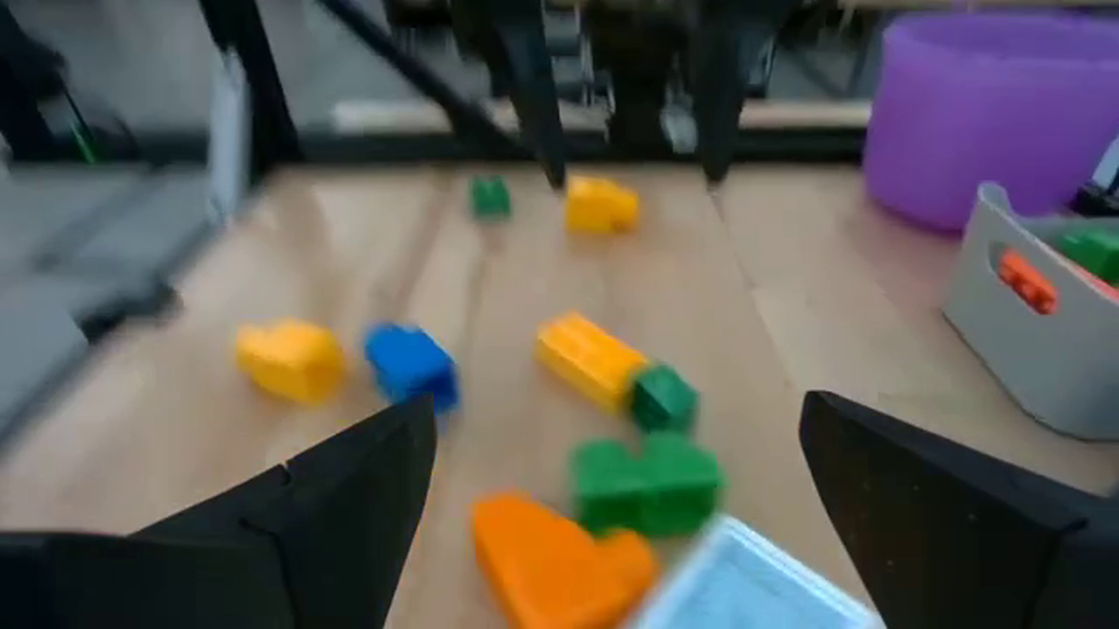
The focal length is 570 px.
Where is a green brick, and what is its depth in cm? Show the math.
Location: (661, 400)
Endpoints: (632, 396), (696, 399)
Apparent size = sqrt((696 - 632)^2 + (399 - 396)^2) = 64 px
Actual size ≈ 3.3 cm
Depth = focal length * actual size / apparent size = 570 * 3.3 / 64 = 29.4 cm
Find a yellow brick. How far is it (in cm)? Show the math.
Location: (581, 352)
Endpoints: (572, 383), (605, 333)
Apparent size = sqrt((605 - 572)^2 + (383 - 333)^2) = 60 px
Actual size ≈ 3.5 cm
Depth = focal length * actual size / apparent size = 570 * 3.5 / 60 = 33.2 cm
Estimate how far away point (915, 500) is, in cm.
7.5
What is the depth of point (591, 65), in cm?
52.8
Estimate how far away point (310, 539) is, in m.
0.064
